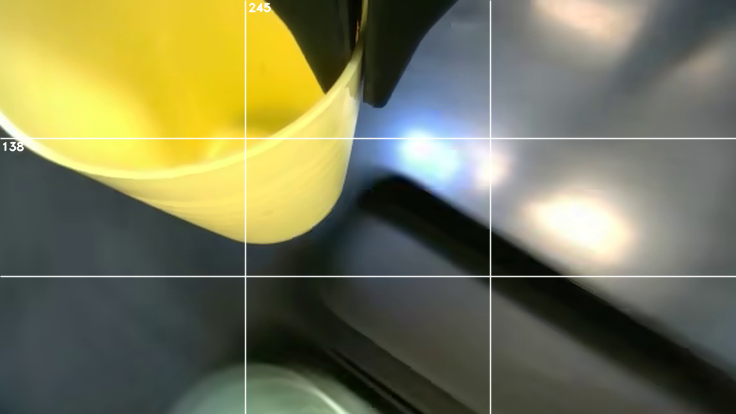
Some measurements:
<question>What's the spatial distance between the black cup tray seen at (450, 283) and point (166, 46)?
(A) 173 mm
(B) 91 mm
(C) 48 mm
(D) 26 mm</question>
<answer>A</answer>
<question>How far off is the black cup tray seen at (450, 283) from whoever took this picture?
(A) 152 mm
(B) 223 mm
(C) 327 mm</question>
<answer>B</answer>
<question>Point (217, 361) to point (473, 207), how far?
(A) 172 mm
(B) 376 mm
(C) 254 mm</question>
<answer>A</answer>
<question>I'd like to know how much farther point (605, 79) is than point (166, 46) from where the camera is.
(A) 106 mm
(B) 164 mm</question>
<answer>A</answer>
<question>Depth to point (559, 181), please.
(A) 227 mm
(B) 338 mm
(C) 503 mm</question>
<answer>A</answer>
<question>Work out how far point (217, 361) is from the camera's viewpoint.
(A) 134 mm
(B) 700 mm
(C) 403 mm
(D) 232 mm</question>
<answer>D</answer>
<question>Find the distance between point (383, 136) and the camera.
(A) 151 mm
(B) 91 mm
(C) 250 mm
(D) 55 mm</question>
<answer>C</answer>
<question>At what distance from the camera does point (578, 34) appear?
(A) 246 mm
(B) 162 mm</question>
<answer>A</answer>
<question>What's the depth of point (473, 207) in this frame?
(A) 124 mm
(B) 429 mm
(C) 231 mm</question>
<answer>C</answer>
